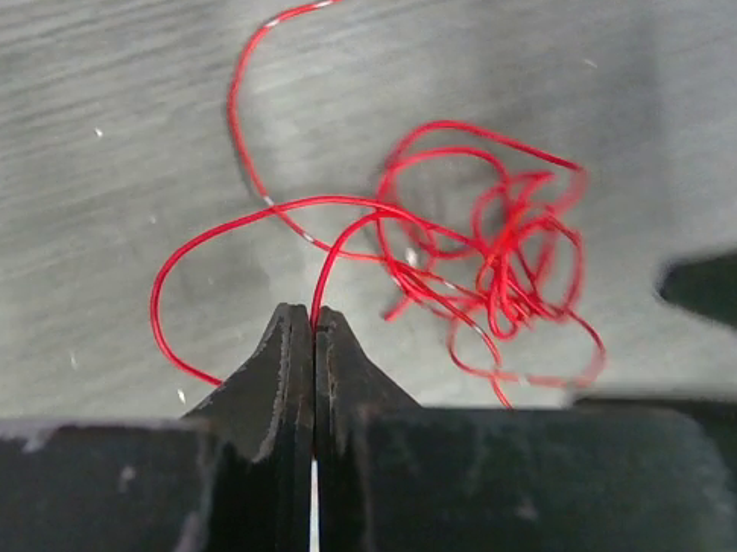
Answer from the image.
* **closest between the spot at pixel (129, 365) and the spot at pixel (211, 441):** The spot at pixel (211, 441)
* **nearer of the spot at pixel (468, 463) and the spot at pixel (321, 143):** The spot at pixel (468, 463)
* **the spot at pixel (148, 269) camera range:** 15.8cm
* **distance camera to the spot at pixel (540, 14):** 17.5cm
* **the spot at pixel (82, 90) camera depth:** 13.9cm
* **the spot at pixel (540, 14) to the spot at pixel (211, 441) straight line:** 17.6cm
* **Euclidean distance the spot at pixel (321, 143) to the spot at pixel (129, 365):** 8.2cm
